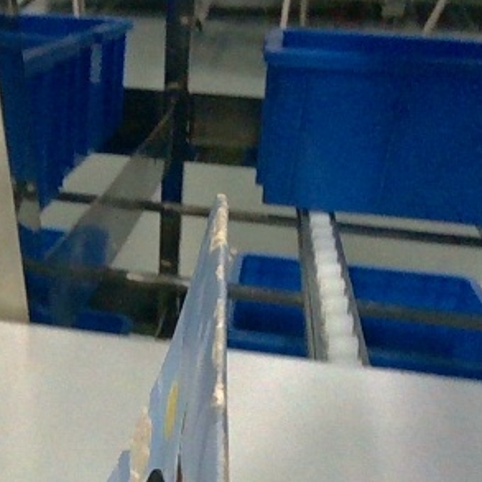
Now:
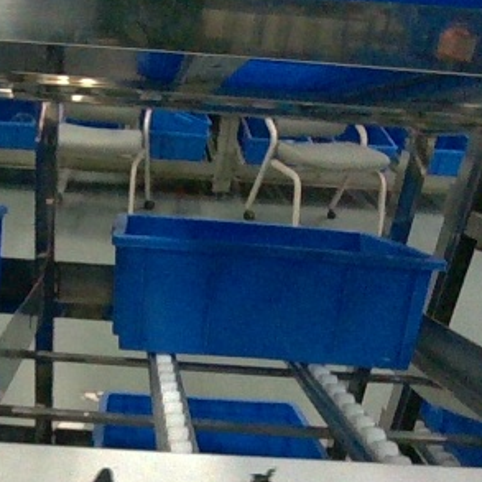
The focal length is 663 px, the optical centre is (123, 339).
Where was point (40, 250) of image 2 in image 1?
[170, 80]
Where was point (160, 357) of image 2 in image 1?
[315, 217]
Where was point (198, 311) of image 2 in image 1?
[372, 156]
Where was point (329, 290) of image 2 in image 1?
out of view
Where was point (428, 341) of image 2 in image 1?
out of view
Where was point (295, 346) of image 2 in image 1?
out of view
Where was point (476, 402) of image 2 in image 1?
out of view
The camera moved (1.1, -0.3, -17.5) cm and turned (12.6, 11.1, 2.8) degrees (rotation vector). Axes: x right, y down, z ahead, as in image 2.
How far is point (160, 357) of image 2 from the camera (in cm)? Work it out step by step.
In image 1: (315, 217)
Lens distortion: small
Corrected for the turn = (315, 217) rotated by (-12.6, -11.1, -2.8) degrees = (177, 361)
Parallax in x = 177 - 160 = 17 px
Pixels from centre = 177 - 123 = 54 px
Depth = (focal length * move right - pixels from centre * move ahead) / parallax = (663 * 1.1 - 54 * (-17.5)) / 17 = (729.3 - (-945)) / 17 = 1674.3 / 17 = 98.5 cm
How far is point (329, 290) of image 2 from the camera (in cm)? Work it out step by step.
In image 1: out of view, so can't triangulate
Estimated depth ≈ 94.2 cm
